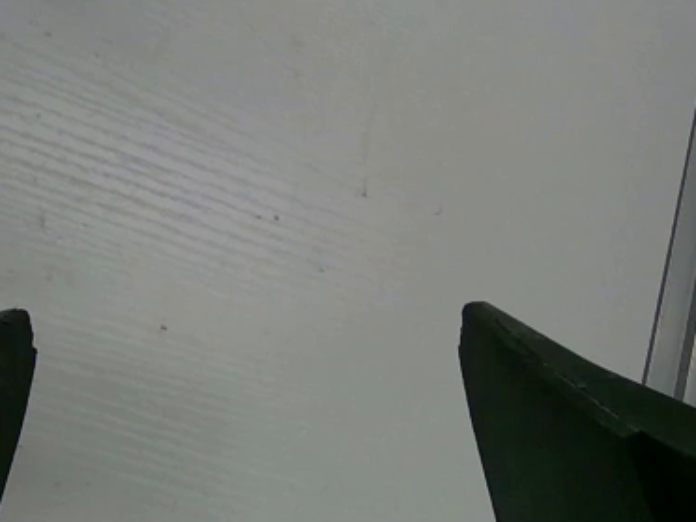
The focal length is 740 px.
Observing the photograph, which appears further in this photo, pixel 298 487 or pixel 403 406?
pixel 403 406

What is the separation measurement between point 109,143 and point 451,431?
18.6 centimetres

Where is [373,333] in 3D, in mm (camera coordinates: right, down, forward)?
(10, 30, 306)

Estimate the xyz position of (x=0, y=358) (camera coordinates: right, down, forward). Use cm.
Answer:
(-6.2, 1.7, 12.7)

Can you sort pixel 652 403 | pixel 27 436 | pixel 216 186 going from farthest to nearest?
pixel 216 186 → pixel 27 436 → pixel 652 403

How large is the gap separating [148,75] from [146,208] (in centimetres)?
4.9

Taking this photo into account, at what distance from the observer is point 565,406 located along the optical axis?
0.324ft

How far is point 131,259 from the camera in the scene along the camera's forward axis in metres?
0.26

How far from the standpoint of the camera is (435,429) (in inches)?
12.62

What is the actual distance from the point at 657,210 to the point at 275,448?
0.23 meters

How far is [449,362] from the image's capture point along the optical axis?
325 millimetres

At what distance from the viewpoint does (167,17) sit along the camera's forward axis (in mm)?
266

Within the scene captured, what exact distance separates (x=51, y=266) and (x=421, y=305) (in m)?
0.15

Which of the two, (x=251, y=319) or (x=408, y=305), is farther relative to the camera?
(x=408, y=305)

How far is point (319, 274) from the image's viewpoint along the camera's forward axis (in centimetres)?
29.5

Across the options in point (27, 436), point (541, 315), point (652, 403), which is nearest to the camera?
point (652, 403)

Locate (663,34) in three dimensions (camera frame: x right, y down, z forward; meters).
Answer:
(0.165, -0.119, 0.399)

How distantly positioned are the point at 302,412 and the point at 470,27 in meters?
0.19

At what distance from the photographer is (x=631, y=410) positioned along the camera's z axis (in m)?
0.09

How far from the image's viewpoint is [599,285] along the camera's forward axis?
0.37 meters

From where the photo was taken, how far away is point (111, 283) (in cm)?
25.4

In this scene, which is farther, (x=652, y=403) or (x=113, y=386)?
(x=113, y=386)

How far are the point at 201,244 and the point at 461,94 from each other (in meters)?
0.14
